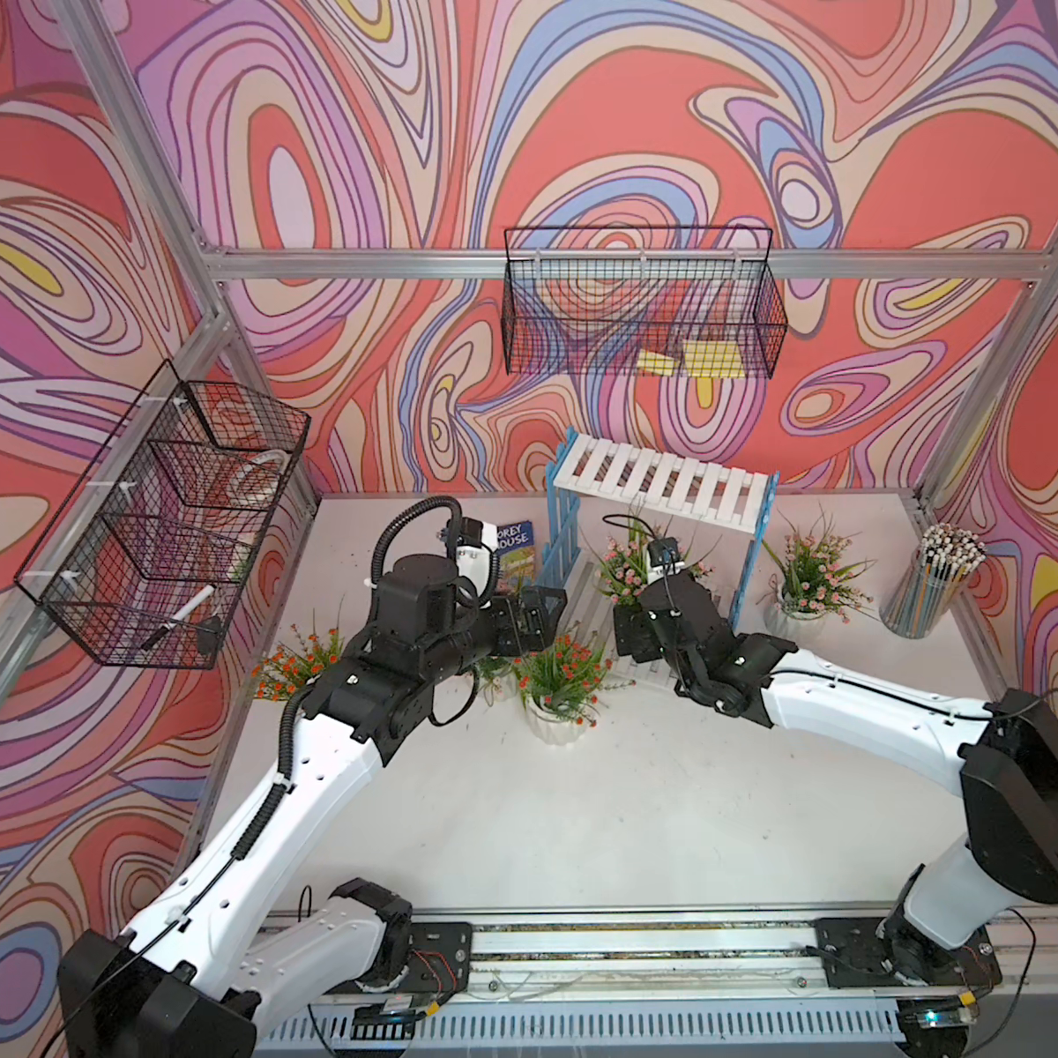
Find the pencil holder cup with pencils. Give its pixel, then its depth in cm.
(941, 558), 90.3 cm
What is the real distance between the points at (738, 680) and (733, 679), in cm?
0.5
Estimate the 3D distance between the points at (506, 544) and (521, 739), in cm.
34.4
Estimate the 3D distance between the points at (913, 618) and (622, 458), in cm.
51.9
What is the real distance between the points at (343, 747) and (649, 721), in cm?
53.4
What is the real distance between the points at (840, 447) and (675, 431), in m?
0.313
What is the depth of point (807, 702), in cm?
56.3
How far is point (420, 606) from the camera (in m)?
0.538
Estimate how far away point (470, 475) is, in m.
1.232
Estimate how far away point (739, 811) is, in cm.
85.9
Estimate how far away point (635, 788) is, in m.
0.884
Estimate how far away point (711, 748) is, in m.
0.911
